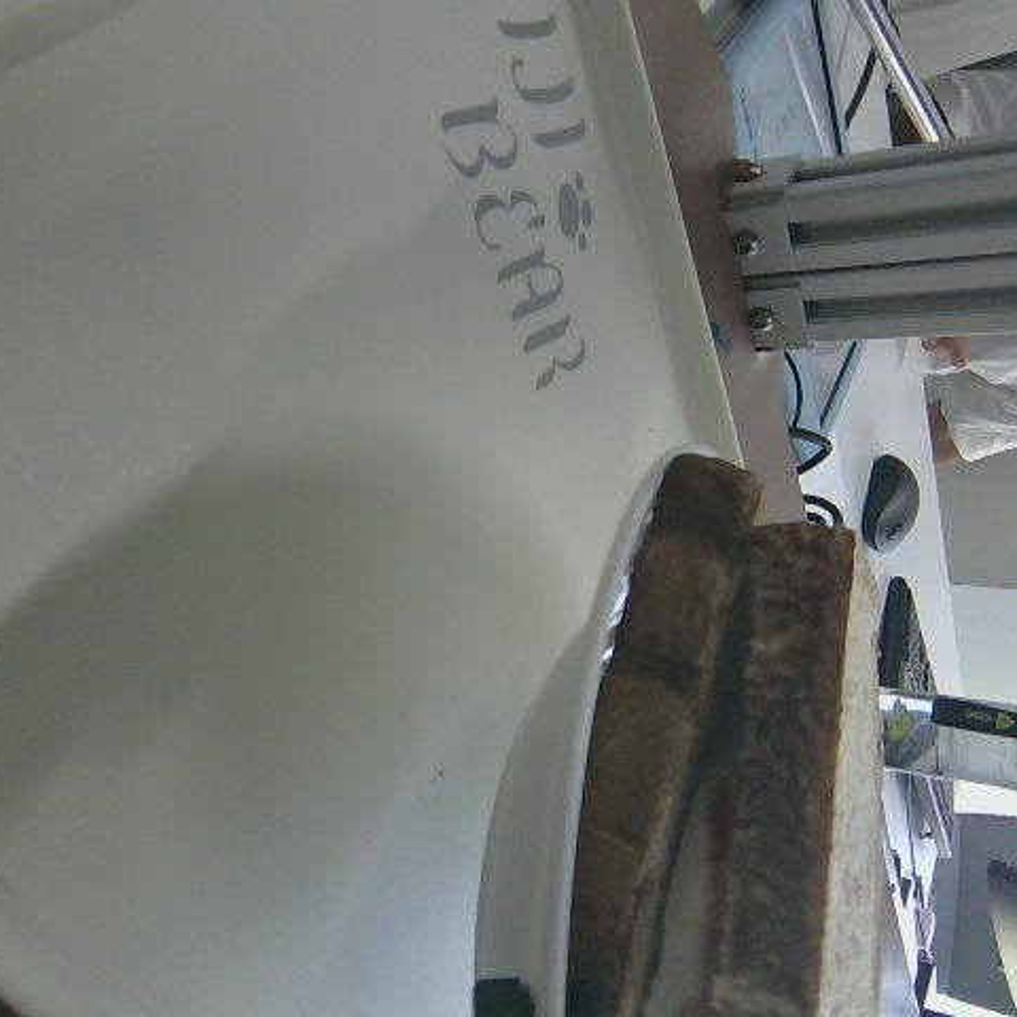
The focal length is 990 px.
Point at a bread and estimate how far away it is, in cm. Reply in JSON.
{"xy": [738, 736], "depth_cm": 14.3}
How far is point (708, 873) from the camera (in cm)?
13.2
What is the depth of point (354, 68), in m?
0.204
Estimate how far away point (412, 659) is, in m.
0.227
